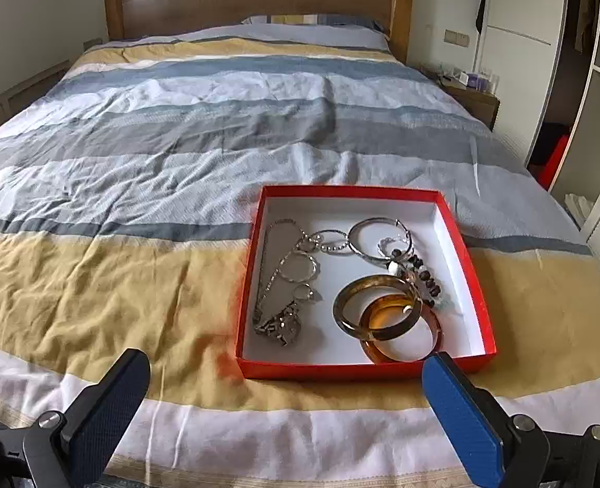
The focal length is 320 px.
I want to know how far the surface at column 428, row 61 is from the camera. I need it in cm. roughly 163.8cm
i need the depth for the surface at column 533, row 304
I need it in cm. roughly 26.7cm
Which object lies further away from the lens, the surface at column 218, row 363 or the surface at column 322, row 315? the surface at column 322, row 315
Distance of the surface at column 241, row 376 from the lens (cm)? roughly 22.8cm
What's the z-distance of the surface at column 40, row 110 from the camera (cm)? roughly 84.2cm
